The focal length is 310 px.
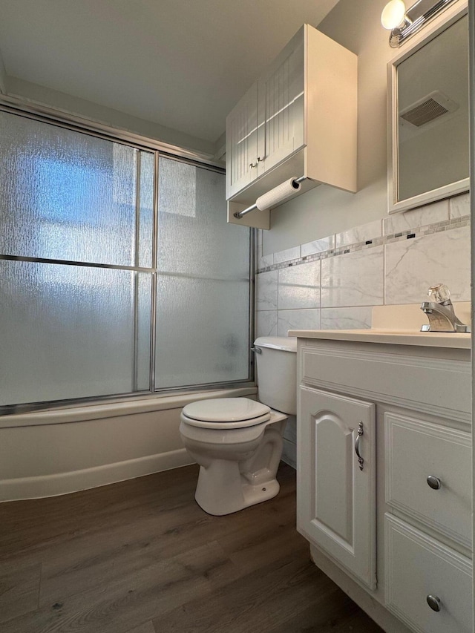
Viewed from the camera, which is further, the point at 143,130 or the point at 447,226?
the point at 143,130

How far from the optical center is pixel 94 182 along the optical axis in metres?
1.70

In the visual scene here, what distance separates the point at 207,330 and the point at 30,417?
103 centimetres

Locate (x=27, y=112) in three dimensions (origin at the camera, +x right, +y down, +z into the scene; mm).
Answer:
(-1044, -1017, 1521)

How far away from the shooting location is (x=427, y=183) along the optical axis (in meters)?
1.11

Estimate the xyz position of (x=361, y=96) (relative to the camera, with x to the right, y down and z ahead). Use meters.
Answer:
(0.55, -0.99, 1.37)

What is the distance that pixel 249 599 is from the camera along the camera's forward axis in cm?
92

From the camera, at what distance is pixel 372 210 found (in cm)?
132

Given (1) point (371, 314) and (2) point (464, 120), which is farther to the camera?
(1) point (371, 314)

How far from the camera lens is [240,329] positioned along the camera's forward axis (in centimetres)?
214

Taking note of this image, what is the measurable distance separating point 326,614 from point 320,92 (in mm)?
1848

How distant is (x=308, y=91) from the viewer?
1.25m

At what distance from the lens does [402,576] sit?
689 millimetres

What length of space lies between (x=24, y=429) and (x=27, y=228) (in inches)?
38.5

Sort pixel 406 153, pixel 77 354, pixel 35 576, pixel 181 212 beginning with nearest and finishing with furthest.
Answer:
pixel 35 576 → pixel 406 153 → pixel 77 354 → pixel 181 212

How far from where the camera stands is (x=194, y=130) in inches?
94.3

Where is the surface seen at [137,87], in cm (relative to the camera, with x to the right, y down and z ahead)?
(-65, -148, 198)

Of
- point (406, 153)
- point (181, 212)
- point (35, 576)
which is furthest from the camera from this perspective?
point (181, 212)

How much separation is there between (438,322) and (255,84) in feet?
4.84

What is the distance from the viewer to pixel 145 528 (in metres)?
1.24

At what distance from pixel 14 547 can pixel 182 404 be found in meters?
0.90

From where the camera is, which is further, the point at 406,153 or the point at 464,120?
the point at 406,153

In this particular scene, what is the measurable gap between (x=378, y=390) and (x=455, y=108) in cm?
102
